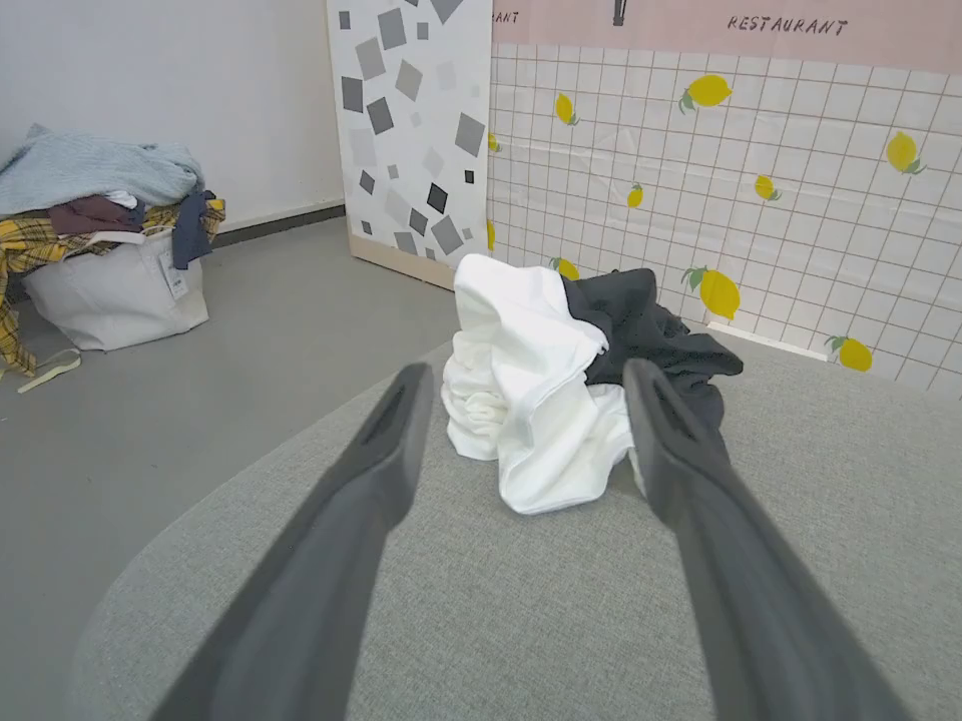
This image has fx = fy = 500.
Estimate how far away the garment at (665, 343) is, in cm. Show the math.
Physical size ≈ 12.9 cm
Opposite edges: (568, 307), (740, 372)
Size in the image = √((740 − 568)² + (372 − 307)²) = 184 px
Depth = focal length × physical size / size in the image = 500 × 12.9 / 184 = 35.1 cm
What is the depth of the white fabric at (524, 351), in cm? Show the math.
Physical size ≈ 16.3 cm
Opposite edges: (508, 265), (553, 509)
Size in the image = √((553 − 508)² + (509 − 265)²) = 248 px
Depth = focal length × physical size / size in the image = 500 × 16.3 / 248 = 32.9 cm
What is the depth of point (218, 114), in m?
1.531
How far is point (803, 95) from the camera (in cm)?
79.6
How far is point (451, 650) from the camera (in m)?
0.223
